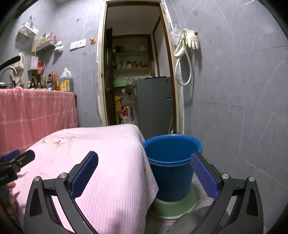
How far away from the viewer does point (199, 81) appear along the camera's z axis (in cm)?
81.4

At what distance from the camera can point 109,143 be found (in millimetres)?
299

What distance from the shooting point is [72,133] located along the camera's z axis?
1.470 feet

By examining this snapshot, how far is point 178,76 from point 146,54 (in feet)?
4.91

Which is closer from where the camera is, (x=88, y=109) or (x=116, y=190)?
(x=116, y=190)

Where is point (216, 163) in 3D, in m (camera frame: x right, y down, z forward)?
(0.565, 0.336, 0.662)

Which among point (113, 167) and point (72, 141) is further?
point (72, 141)

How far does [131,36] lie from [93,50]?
5.285 ft

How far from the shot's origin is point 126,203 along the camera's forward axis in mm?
142

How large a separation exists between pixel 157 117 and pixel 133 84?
55.6 cm

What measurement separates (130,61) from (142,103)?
4.226ft

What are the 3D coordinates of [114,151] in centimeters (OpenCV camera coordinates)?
(-6.9, 7.8, 26.0)

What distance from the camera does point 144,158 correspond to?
30.5 centimetres

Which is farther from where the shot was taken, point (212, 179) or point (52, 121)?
point (52, 121)

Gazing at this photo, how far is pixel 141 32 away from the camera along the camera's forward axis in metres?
1.86

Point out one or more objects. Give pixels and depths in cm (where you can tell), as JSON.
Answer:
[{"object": "blue bucket", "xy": [171, 162]}, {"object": "low table", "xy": [108, 162], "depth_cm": 22.3}]

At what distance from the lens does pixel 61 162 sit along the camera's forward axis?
0.19 m

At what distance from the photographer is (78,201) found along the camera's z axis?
111mm
